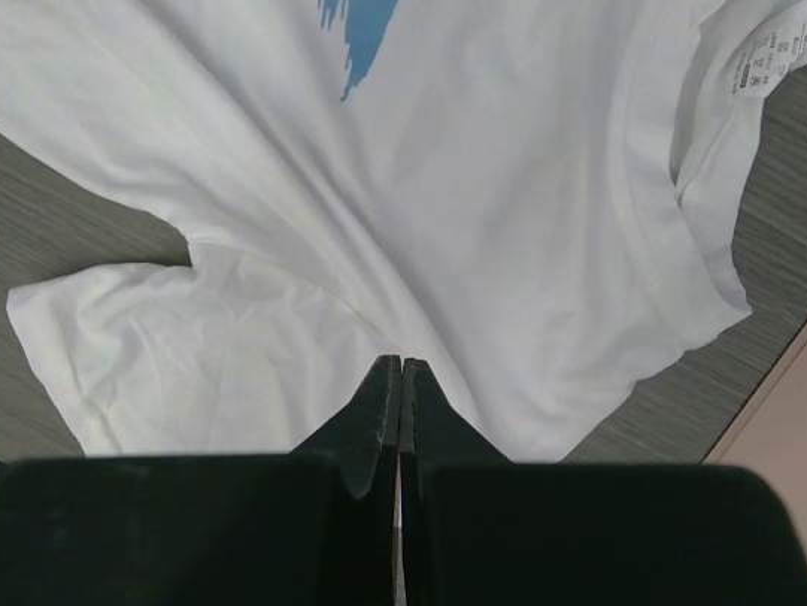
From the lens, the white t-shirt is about 9.0 inches away.
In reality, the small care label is 0.6 inches wide.
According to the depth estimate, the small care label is 7.8 inches from the camera.
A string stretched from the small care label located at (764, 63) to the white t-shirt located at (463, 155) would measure 4.2 inches.
